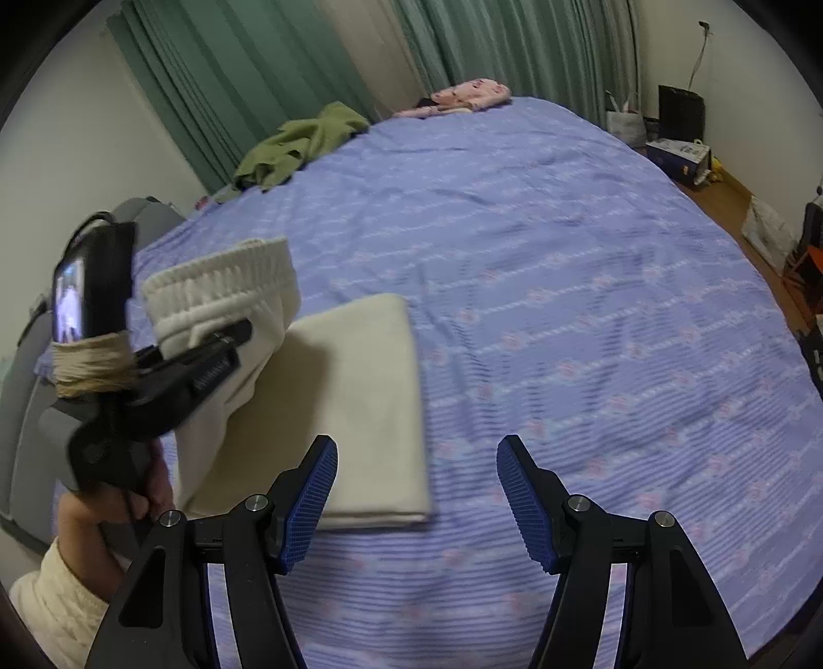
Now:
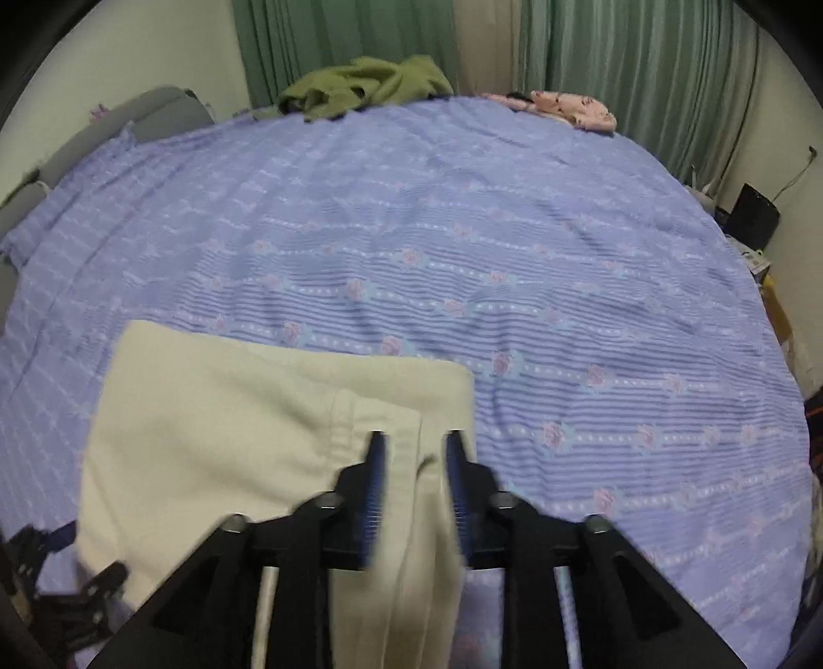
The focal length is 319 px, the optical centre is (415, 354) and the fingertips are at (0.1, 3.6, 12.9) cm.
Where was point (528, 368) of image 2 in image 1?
[440, 286]
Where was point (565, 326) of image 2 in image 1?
[461, 256]
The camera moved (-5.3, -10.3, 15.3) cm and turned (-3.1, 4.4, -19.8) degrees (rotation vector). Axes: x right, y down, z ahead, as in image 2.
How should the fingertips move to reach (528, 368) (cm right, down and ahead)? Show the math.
Match in image 1: (440, 286)
Lens distortion: small
With the camera's turn undone = (440, 286) rotated by (3.1, -4.4, 19.8) degrees = (441, 277)
Parallax in y = 277 - 368 = -91 px
Pixels from centre = 277 - 354 = -77 px
Depth = (focal length · move down - pixels from centre · move ahead) / parallax = (319 · (-10.3) - (-77) · 15.3) / (-91) = (-3285.7 - (-1178.1)) / (-91) = -2107.6 / (-91) = 23.2 cm
Right of the camera ≈ 8.5 cm
Down from the camera ≈ 1.1 cm
From the fingertips = (right, down, depth) - fingertips = (8.5, 1.1, 23.2) - (0.1, 3.6, 12.9) = (8.4, -2.5, 10.3) cm
Would closing now pinch that exact spot? no
